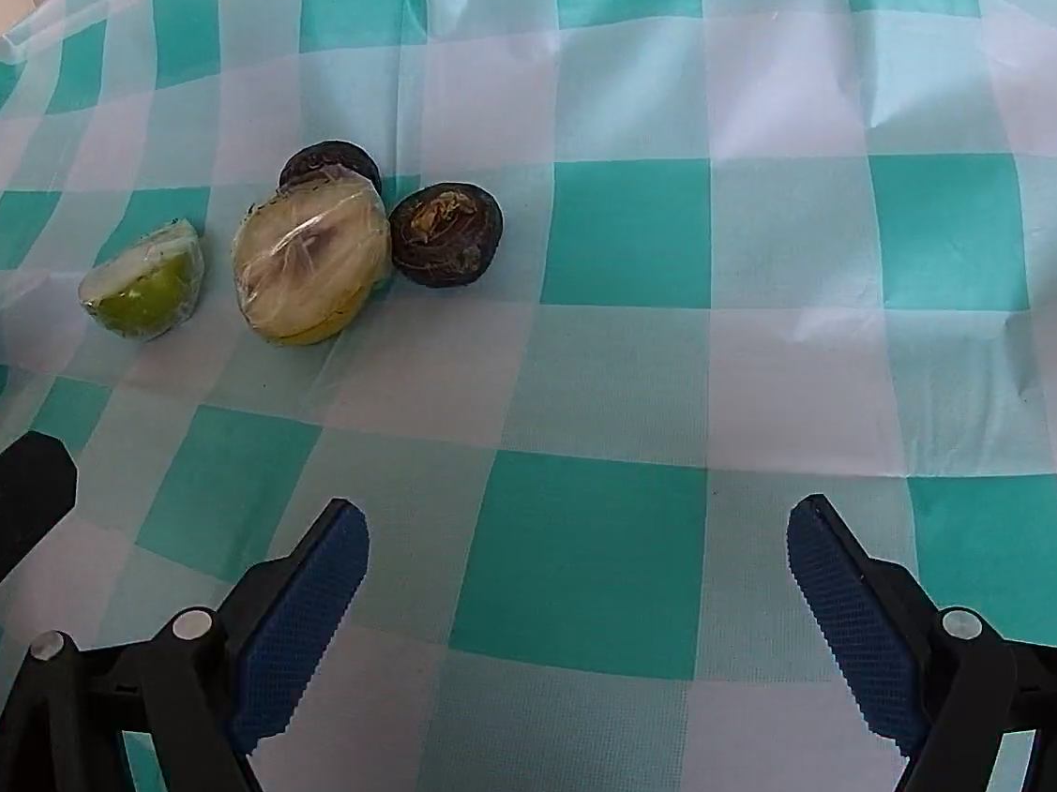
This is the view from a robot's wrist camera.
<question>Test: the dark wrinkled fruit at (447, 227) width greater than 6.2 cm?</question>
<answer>nope</answer>
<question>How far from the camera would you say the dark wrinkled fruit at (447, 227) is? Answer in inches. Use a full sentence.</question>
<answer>From where the picture was taken, the dark wrinkled fruit at (447, 227) is about 7.4 in away.</answer>
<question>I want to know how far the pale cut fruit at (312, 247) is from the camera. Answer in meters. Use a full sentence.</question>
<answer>The estimated depth of the pale cut fruit at (312, 247) from the camera is 0.180 m.</answer>
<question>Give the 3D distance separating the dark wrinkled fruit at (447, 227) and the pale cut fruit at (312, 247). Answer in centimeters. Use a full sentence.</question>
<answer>The dark wrinkled fruit at (447, 227) and the pale cut fruit at (312, 247) sit about 4.8 cm from each other.</answer>
